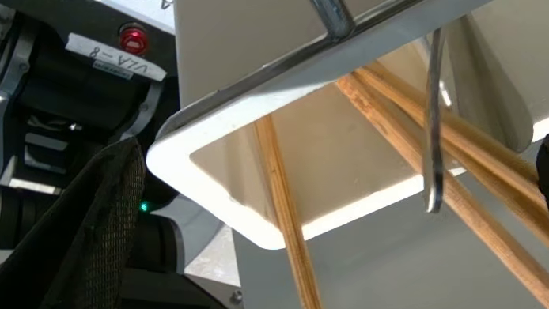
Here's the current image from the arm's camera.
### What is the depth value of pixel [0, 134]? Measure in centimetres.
61.3 cm

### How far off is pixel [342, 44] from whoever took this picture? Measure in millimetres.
126 mm

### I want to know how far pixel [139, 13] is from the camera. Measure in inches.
20.0 in

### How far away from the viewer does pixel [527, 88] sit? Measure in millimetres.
166 mm

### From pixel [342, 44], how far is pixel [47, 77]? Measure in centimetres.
54.1 cm

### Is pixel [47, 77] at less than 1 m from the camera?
yes

